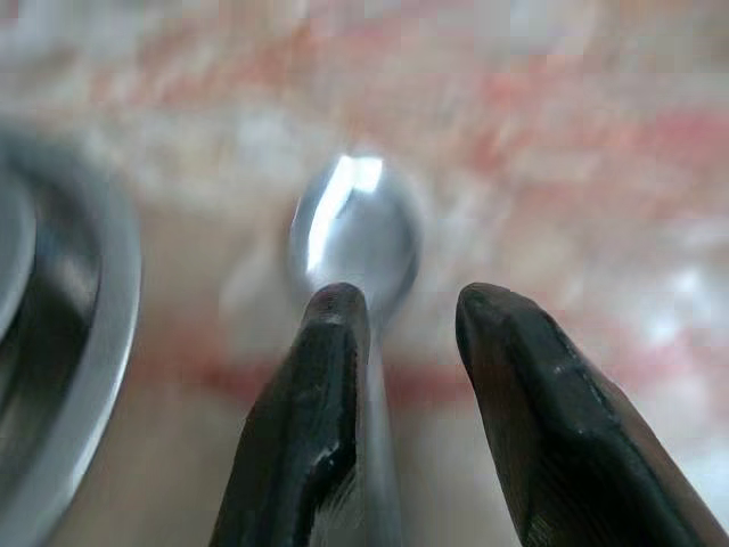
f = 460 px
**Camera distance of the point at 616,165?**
174 mm

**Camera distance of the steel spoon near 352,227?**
150 mm

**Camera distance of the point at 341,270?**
142 mm

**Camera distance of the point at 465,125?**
193 mm

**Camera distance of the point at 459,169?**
174 mm

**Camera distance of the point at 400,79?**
221 mm

